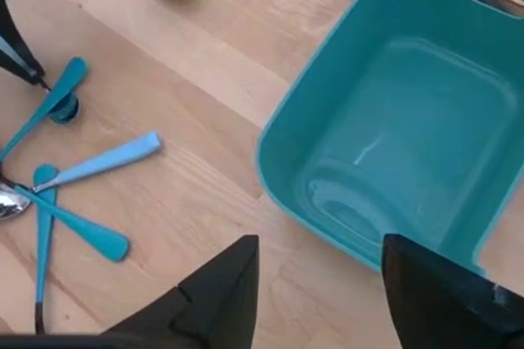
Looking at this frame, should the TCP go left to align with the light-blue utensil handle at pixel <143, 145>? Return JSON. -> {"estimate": true}
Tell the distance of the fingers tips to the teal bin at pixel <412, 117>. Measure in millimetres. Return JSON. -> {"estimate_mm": 238}
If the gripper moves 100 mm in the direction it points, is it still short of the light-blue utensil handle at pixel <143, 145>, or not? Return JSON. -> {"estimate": true}
